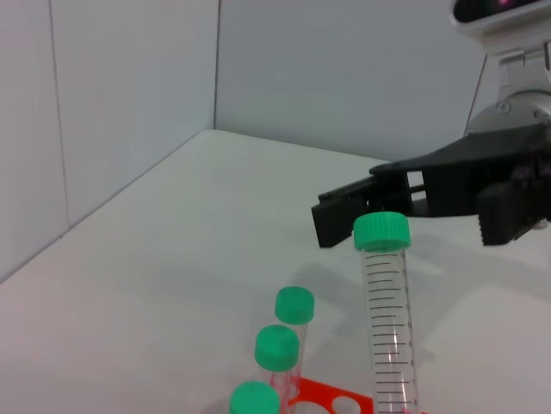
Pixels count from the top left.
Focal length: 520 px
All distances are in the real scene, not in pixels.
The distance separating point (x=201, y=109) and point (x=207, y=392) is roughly 0.499 m.
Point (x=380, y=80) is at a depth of 0.748 m.
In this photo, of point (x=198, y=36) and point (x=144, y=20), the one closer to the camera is point (x=144, y=20).
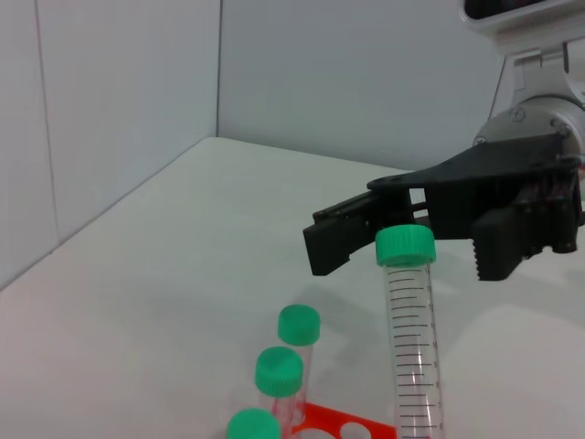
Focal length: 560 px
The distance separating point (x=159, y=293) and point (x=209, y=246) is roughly 0.089 m.
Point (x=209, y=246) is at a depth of 0.548 m.
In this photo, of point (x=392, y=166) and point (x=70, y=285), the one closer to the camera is point (x=70, y=285).
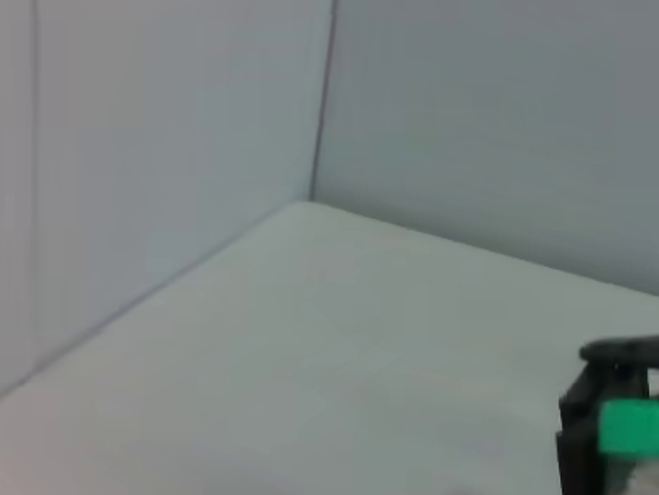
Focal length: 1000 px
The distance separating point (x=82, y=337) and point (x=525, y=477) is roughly 0.271 m.
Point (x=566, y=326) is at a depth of 0.722 m.
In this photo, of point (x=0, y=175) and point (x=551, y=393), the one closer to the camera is point (x=0, y=175).
